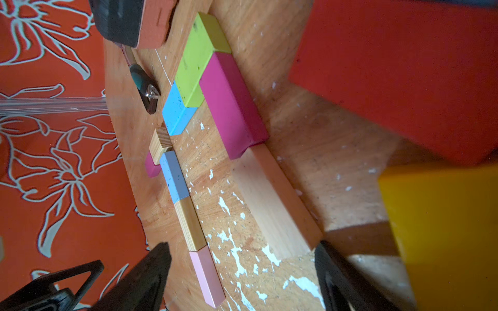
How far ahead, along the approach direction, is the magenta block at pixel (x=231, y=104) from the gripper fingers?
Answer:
4.5 cm
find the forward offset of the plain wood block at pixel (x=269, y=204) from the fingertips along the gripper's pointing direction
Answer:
1.5 cm
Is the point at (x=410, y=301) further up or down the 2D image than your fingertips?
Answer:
down
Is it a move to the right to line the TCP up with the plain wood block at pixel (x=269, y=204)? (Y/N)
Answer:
Y
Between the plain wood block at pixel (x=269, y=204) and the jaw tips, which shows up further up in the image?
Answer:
the plain wood block at pixel (x=269, y=204)
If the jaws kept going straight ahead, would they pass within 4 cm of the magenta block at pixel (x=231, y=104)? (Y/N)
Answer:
N
